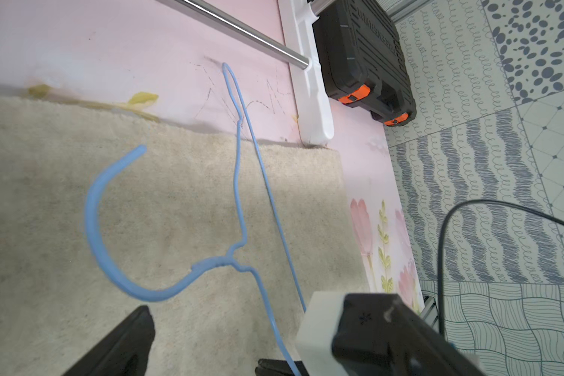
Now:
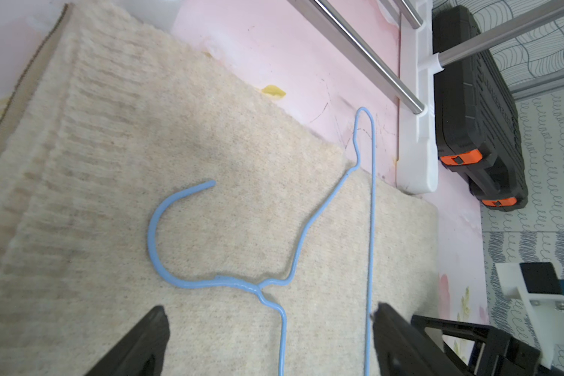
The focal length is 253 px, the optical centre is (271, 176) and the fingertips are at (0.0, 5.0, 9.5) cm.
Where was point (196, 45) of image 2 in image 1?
[21, 83]
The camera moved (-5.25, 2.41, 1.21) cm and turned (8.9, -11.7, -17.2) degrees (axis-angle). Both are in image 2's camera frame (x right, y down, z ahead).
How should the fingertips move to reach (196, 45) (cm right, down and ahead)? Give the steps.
Same point in image 1: (21, 83)
Lens distortion: small
Corrected for the turn = (21, 83) rotated by (-8.9, 11.7, 17.2) degrees = (141, 86)
Parallax in x = 141 − 196 = -55 px
Pixels from centre = 141 − 271 = -130 px
Depth = (focal length × move right − pixels from centre × move ahead) ÷ parallax = (253 × (-5.25) − (-130) × 1.21) ÷ (-55) = (-1328.25 − (-157.3)) ÷ (-55) = -1170.95 ÷ (-55) = 21.3 cm
Right of the camera ≈ -6.3 cm
Down from the camera ≈ -10.3 cm
From the fingertips = (right, down, depth) − fingertips = (-6.3, -10.3, 21.3) − (0.0, 5.0, 9.5) = (-6.3, -15.3, 11.8) cm
Between the fingers? no
